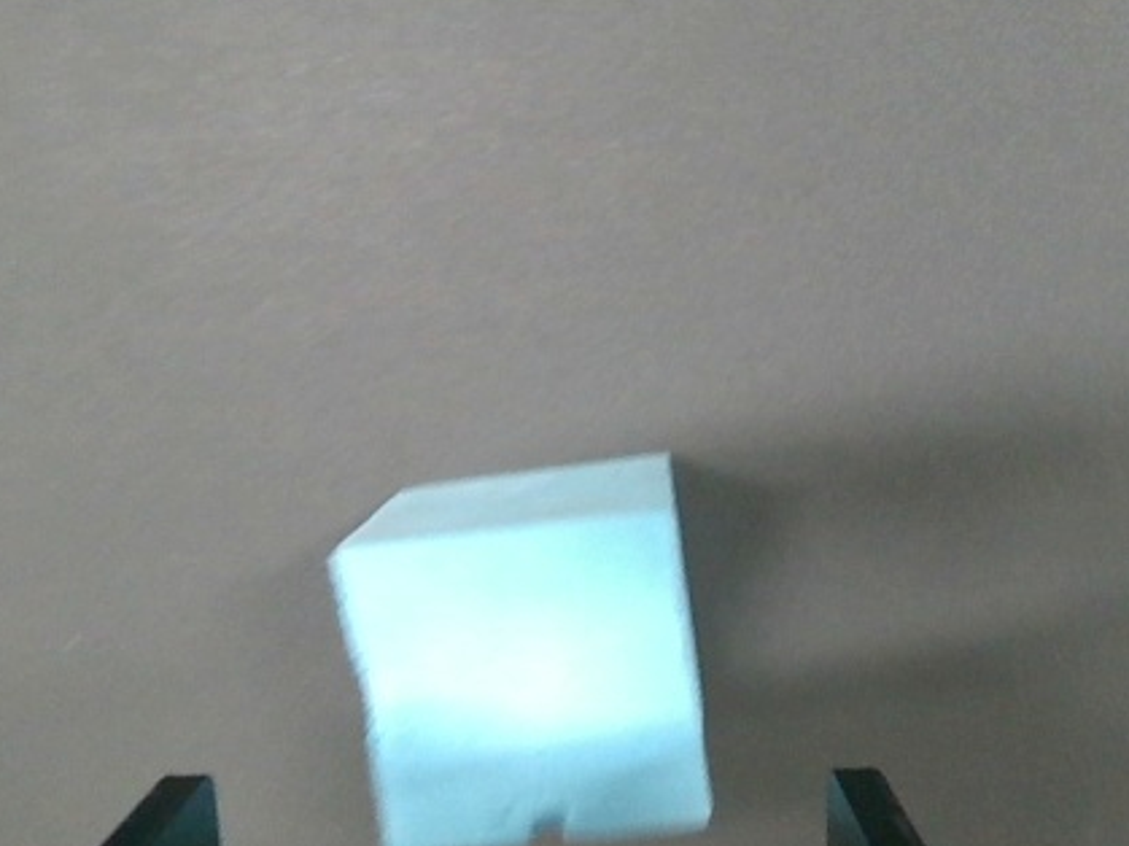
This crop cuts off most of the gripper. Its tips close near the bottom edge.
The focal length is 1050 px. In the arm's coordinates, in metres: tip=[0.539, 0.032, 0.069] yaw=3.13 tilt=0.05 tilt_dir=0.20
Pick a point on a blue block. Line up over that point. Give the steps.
Blue block: pixel (515, 621)
Where the gripper would land: (543, 774)
Offset right in the picture ~ -0.004 m
Offset up in the picture ~ 0.029 m
Picture right, in the arm's axes = (cos(yaw), sin(yaw)) = (cos(3.13), sin(3.13)) = (-1.000, 0.012)
Picture up, in the arm's axes = (-sin(yaw), cos(yaw)) = (-0.012, -1.000)
Move = offset right * picture right + offset up * picture up = -0.004 * (-1.000, 0.012) + 0.029 * (-0.012, -1.000) = (0.004, -0.029) m
Target = tip + move = (0.539, 0.032) + (0.004, -0.029) = (0.543, 0.003) m
Distance to move = sqrt(0.004**2 + (-0.029)**2) = 0.029 m
Lined up already (within 0.02 m)? 0.029 >= 0.02, so no
